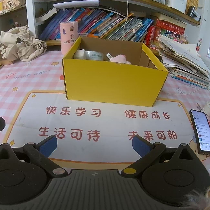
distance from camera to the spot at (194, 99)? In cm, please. About 40.3 cm
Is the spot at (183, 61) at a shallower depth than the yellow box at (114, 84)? Nope
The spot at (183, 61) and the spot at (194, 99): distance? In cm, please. About 17.8 cm
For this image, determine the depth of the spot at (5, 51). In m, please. About 0.426 m
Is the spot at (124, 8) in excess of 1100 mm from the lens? Nope
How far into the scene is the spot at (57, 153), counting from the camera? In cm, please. About 21.0 cm
